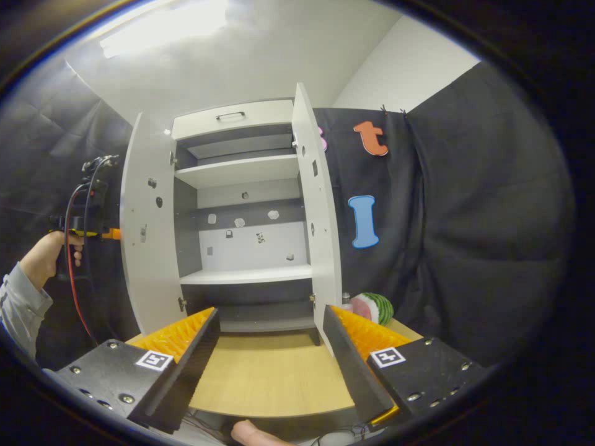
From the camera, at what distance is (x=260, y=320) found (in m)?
0.701

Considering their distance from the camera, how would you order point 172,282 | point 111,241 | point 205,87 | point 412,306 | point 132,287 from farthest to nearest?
point 205,87 > point 412,306 > point 111,241 > point 172,282 > point 132,287

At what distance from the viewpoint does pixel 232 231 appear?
2.963ft

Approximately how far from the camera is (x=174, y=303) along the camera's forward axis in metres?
0.519

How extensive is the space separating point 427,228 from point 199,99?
2490 mm

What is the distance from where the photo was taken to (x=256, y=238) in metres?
0.913

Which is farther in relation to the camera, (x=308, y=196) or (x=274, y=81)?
(x=274, y=81)

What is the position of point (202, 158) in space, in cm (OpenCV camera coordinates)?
(-45.3, -36.8, 84.8)

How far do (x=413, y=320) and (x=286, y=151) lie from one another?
143.8 centimetres

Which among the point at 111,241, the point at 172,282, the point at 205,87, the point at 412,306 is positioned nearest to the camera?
the point at 172,282

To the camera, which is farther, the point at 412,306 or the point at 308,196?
the point at 412,306

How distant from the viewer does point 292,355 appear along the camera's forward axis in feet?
1.855

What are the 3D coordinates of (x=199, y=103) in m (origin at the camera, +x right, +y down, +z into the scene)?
(-1.048, -1.577, 1.678)

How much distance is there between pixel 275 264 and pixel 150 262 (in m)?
0.574

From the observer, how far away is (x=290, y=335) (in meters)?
0.726

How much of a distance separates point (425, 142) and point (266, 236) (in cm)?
111.8

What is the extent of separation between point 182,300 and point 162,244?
25.1 centimetres

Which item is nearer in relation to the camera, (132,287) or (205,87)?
(132,287)

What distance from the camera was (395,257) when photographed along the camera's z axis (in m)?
1.027

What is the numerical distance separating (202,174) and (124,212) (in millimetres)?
399

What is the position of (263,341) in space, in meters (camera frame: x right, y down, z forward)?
(-0.123, 0.557, 0.682)

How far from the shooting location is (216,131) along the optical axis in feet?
2.037

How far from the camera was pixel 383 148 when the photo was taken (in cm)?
101.5
